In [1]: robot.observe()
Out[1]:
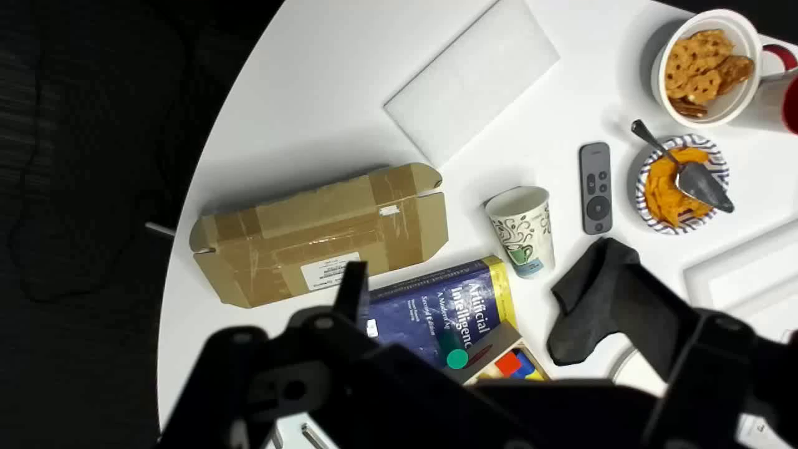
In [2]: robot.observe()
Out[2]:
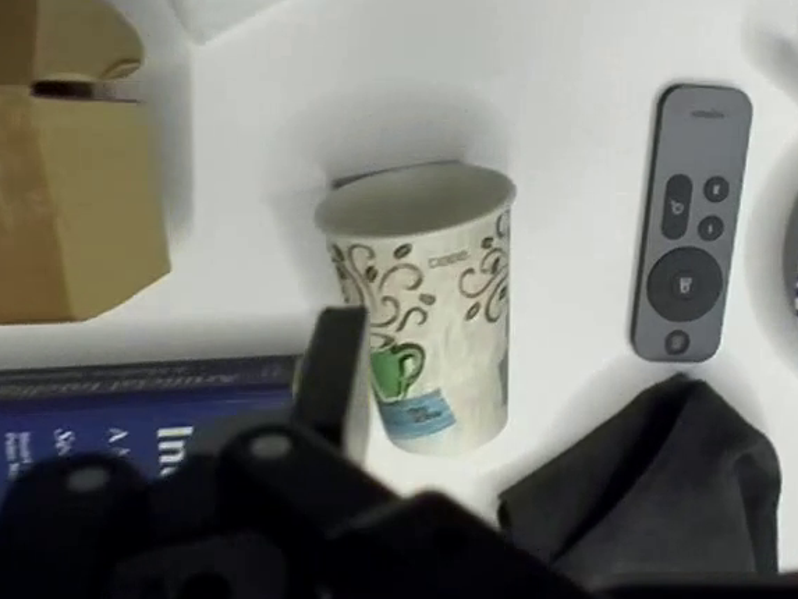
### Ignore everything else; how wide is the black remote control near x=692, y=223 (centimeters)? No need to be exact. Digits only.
5

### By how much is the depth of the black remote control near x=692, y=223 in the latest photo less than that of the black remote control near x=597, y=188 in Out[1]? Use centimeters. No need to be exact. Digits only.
18

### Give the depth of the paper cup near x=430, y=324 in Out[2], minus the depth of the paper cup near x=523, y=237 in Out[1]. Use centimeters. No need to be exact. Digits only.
-19

